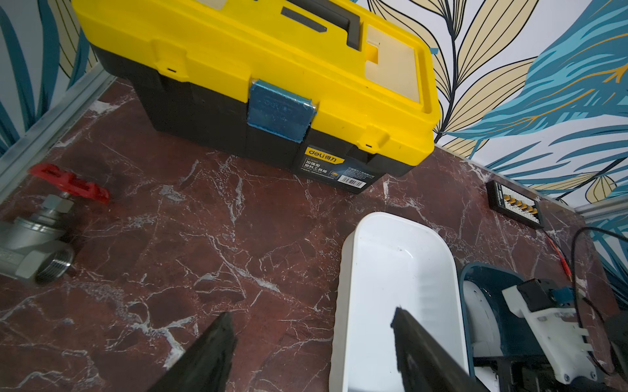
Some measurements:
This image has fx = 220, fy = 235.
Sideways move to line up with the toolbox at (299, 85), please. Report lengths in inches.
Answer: 0.5 to the left
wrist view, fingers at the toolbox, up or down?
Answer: up
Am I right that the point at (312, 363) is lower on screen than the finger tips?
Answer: yes
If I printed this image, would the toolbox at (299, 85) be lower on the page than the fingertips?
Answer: no
